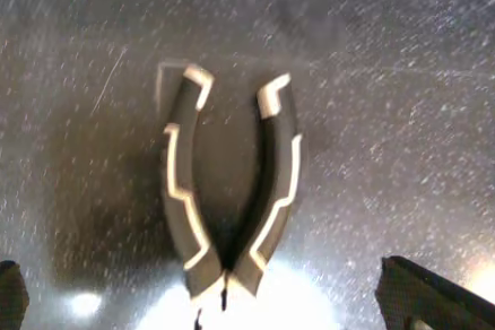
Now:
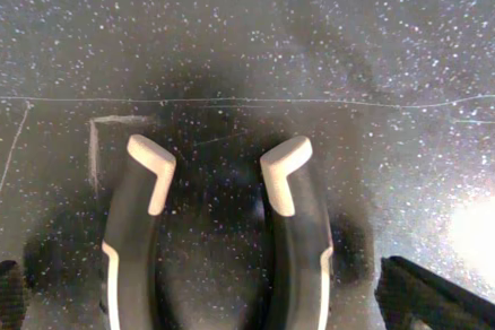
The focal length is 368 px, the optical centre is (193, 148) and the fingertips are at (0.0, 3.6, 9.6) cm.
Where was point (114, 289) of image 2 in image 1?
[173, 149]
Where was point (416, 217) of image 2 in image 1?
[350, 138]
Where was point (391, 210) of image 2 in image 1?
[335, 132]
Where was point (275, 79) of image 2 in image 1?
[267, 49]
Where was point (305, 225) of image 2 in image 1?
[285, 120]
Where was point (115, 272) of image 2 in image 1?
[175, 139]
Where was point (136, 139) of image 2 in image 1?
[191, 67]
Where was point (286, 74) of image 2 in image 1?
[274, 46]
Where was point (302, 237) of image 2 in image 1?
[283, 127]
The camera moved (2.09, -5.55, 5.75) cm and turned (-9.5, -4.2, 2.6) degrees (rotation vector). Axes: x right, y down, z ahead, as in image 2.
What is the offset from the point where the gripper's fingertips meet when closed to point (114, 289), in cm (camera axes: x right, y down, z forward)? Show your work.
Match in image 1: (173, 149)
Lens distortion: small
With the camera's turn undone = (173, 149) rotated by (9.5, 4.2, -2.6) degrees = (199, 88)
Parallax in y = 88 − 289 = -201 px
Pixels from centre = 88 − 148 = -60 px
Depth = (focal length × move down − pixels from centre × move ahead) / parallax = (368 × (-5.55) − (-60) × 5.75) / (-201) = (-2042.4 − (-345)) / (-201) = -1697.4 / (-201) = 8.4 cm
Right of the camera = (x − centre x) × depth / focal length = (114 − 193) × 8.4 / 368 = -1.8 cm
Down from the camera = (y − centre y) × depth / focal length = (289 − 148) × 8.4 / 368 = 3.2 cm
From the fingertips = (right, down, depth) − fingertips = (-1.8, 3.2, 8.4) − (0.0, 3.6, 9.6) = (-1.8, -0.4, -1.2) cm
Between the fingers? yes
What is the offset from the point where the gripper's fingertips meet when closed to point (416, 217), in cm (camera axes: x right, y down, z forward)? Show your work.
Match in image 1: (350, 138)
Lens distortion: small
With the camera's turn undone = (350, 138) rotated by (9.5, 4.2, -2.6) degrees = (385, 66)
Parallax in y = 66 − 217 = -151 px
Pixels from centre = 66 − 148 = -82 px
Depth = (focal length × move down − pixels from centre × move ahead) / parallax = (368 × (-5.55) − (-82) × 5.75) / (-151) = (-2042.4 − (-471.5)) / (-151) = -1570.9 / (-151) = 10.4 cm
Right of the camera = (x − centre x) × depth / focal length = (416 − 193) × 10.4 / 368 = 6.3 cm
Down from the camera = (y − centre y) × depth / focal length = (217 − 148) × 10.4 / 368 = 1.9 cm
From the fingertips = (right, down, depth) − fingertips = (6.3, 1.9, 10.4) − (0.0, 3.6, 9.6) = (6.3, -1.7, 0.8) cm
Between the fingers? no
